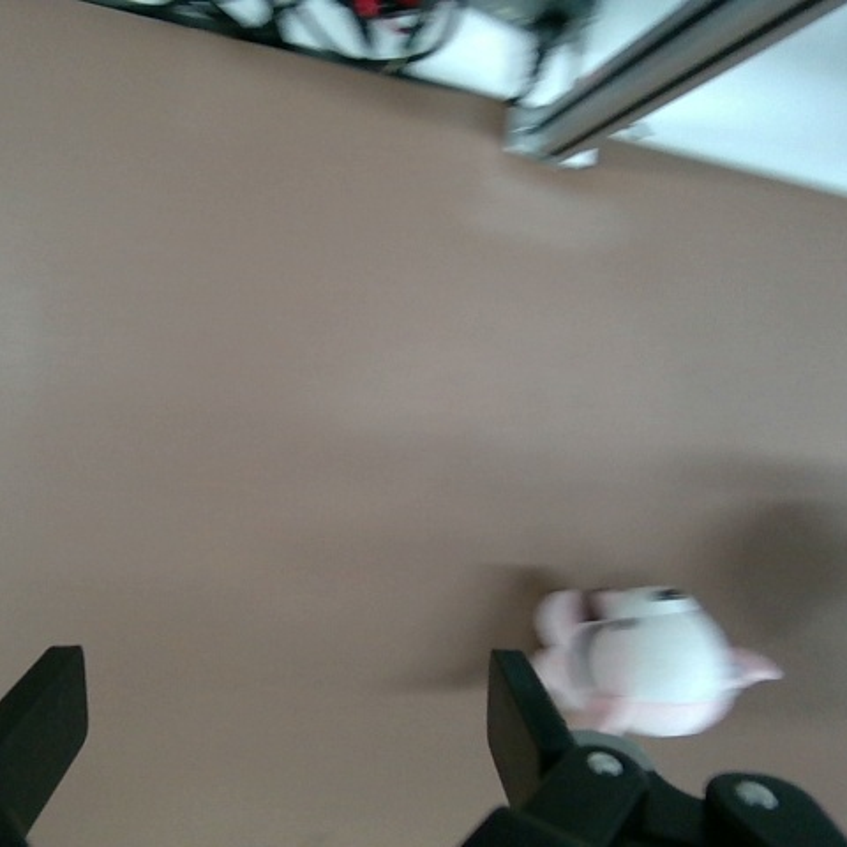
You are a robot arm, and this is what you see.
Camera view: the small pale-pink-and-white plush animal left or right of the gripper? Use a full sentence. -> The lateral correction needed for the small pale-pink-and-white plush animal is to the right.
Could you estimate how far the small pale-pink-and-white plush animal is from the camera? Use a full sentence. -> Seen from the camera, the small pale-pink-and-white plush animal lies at a depth of 50.9 centimeters.
